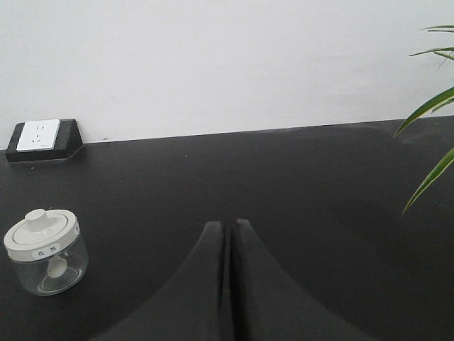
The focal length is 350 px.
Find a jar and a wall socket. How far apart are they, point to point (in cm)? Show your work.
Jar: pixel (45, 245), depth ≈ 39.2 cm
Wall socket: pixel (38, 135), depth ≈ 83.8 cm
Difference across the image ≈ 28.8 cm
Depth difference = 83.8 − 39.2 = 44.6 cm
Total distance = √(difference across the image² + depth difference²) = √(28.8² + 44.6²) = 53.1 cm
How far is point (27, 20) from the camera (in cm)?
77.0
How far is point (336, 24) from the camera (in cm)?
78.6
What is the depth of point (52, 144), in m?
0.821
